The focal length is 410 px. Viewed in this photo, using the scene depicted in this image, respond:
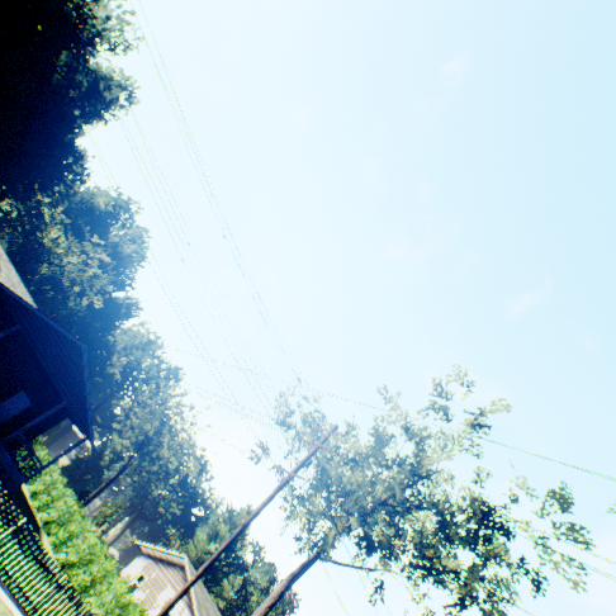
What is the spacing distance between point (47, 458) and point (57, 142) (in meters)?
40.4

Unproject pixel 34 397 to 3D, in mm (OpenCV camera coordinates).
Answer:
(-17723, 5658, 25626)

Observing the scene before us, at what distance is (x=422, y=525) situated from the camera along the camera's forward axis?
82.6 ft

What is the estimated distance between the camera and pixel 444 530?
23.6 meters

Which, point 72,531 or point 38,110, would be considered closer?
point 72,531

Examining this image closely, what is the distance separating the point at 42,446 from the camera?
38948 mm

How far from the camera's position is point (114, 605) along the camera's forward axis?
2076cm

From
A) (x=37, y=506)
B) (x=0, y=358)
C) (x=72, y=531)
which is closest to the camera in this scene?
(x=0, y=358)

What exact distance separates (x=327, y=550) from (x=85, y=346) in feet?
54.6

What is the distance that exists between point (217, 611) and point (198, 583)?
4.63 meters

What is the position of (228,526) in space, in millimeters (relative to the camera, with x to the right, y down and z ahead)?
(-14936, 39570, 77368)

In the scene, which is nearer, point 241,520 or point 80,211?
point 80,211

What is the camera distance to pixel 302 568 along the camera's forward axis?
75.9ft

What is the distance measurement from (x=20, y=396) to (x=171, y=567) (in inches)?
829

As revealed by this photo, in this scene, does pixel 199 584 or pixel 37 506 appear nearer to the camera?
pixel 37 506

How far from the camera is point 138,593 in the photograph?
115 ft

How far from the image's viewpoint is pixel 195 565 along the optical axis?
72962 millimetres

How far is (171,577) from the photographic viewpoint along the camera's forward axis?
3551 cm

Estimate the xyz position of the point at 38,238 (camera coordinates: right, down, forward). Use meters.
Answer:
(-39.56, -10.27, 56.07)

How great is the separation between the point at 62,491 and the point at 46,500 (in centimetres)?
217

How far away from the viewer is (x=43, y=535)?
26.0 m

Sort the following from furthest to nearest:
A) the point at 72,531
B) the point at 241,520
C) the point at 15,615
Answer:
the point at 241,520
the point at 72,531
the point at 15,615

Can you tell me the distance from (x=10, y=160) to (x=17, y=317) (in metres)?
45.0
